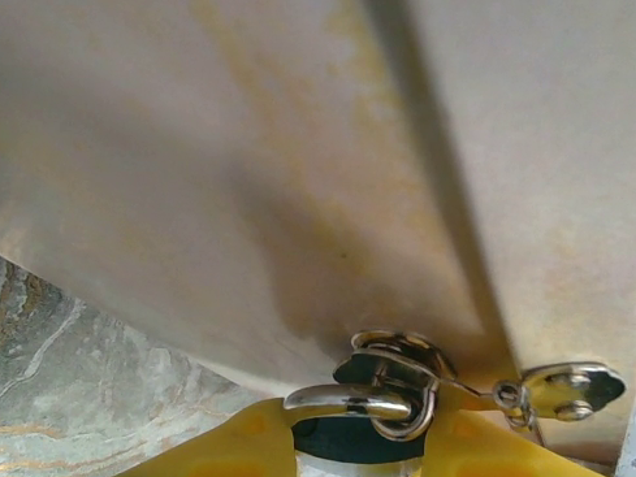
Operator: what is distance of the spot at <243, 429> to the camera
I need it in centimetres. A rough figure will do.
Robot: Estimated at 8 centimetres.
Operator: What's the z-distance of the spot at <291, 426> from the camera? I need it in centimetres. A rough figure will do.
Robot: 8 centimetres.
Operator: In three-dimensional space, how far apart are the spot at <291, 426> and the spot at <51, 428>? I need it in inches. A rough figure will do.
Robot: About 3 inches apart.
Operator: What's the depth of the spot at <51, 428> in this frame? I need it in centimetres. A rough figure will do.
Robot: Close to 12 centimetres.
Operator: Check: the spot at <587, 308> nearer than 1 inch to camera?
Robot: nope
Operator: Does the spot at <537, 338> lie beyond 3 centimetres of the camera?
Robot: yep
